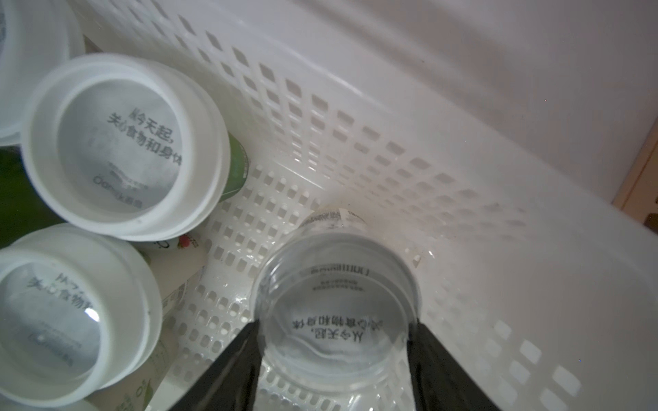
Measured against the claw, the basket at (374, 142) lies right.
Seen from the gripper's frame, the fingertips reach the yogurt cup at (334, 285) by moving 1 millimeter to the right, 27 millimeters up and 1 millimeter back.
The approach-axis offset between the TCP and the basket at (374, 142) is 31 millimeters.
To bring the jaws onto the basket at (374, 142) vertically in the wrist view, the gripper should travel 67 millimeters up.
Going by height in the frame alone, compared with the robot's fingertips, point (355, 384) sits lower.
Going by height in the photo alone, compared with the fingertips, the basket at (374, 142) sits higher.
